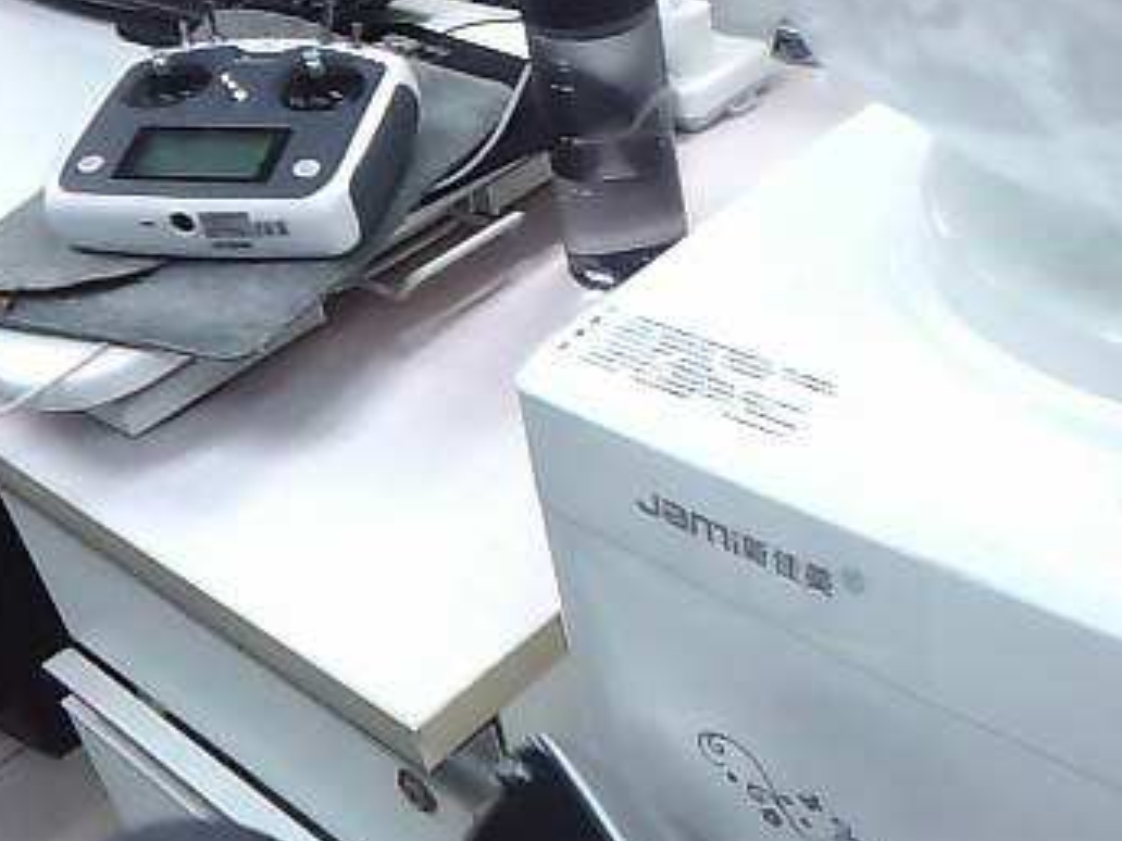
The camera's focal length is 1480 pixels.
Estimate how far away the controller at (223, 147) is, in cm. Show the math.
Actual size: about 17.3 cm
Endpoints: (74, 143), (410, 153)
Size in the image = sqrt((410 - 74)^2 + (153 - 143)^2) = 336 px
Distance from the camera = focal length * actual size / size in the image = 1480 * 17.3 / 336 = 76.2 cm
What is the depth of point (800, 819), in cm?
39.2
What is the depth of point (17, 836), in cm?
150.3
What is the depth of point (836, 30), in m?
0.328
